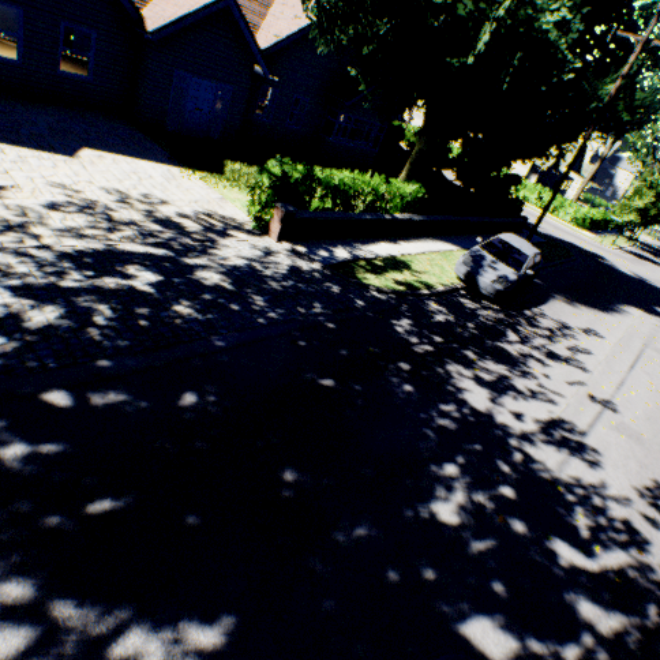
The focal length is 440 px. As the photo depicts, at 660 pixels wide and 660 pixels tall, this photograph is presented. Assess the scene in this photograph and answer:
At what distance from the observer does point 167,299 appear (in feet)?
25.7

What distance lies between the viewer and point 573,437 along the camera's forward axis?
8601 millimetres

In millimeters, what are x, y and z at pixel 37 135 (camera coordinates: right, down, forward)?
(-7934, -5375, 12237)

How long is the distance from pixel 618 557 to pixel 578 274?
18.4 meters

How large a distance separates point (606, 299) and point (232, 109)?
61.1 feet

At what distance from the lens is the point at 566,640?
507 cm

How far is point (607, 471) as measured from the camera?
8025 millimetres

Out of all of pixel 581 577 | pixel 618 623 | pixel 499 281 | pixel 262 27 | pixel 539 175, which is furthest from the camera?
pixel 539 175

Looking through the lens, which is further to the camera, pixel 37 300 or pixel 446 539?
pixel 37 300

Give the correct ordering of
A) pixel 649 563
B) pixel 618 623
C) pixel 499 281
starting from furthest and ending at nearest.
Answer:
pixel 499 281, pixel 649 563, pixel 618 623

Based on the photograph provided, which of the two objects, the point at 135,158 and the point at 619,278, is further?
the point at 619,278

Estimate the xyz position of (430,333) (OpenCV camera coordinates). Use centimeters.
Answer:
(241, 4, 1024)

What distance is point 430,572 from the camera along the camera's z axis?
17.2ft

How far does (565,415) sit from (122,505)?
27.7ft

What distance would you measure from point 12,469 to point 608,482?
885 cm

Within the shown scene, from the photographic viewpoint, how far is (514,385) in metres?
9.54

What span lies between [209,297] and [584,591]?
7323mm

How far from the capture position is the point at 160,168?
527 inches

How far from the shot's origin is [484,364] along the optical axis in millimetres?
9856

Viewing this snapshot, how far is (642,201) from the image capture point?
1272 inches

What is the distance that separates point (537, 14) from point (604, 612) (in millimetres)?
14184

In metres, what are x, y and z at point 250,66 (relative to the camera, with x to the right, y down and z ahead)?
(-3.26, -10.96, 17.54)

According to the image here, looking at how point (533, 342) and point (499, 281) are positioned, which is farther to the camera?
point (499, 281)
